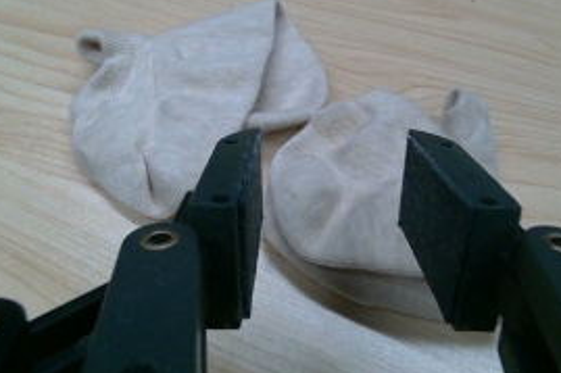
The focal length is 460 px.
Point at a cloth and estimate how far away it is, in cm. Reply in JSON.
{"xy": [224, 76], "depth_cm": 18.7}
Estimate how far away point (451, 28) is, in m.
0.253
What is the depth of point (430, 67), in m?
0.229
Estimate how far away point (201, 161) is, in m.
0.162
